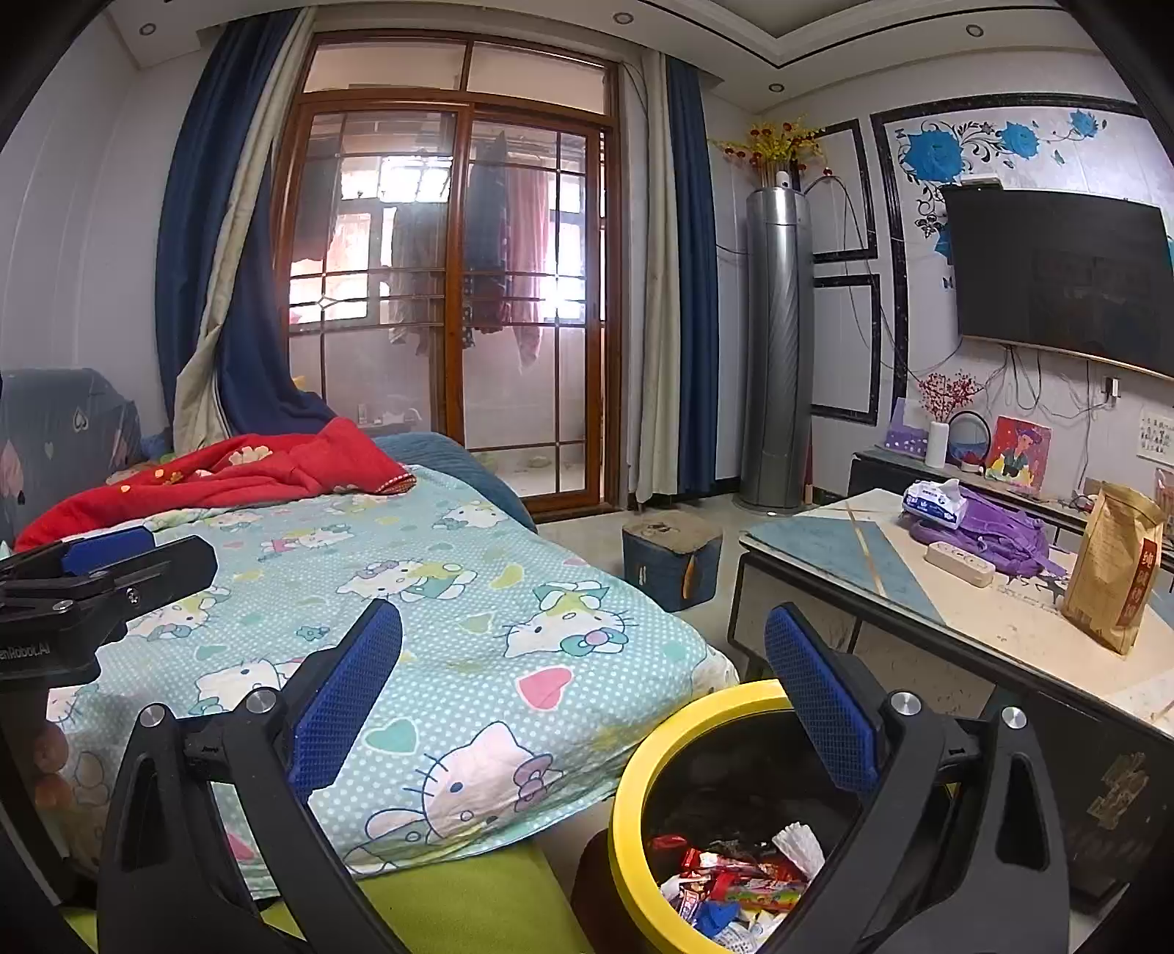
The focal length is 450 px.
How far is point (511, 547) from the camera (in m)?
0.482
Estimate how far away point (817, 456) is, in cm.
235.8
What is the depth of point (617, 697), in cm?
26.2
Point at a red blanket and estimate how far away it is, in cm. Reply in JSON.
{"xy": [243, 470], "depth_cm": 59.3}
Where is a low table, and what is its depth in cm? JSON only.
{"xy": [843, 558], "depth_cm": 75.9}
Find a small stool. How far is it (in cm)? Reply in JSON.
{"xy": [671, 558], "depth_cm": 133.6}
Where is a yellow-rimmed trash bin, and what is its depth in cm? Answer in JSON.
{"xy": [637, 778], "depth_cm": 24.8}
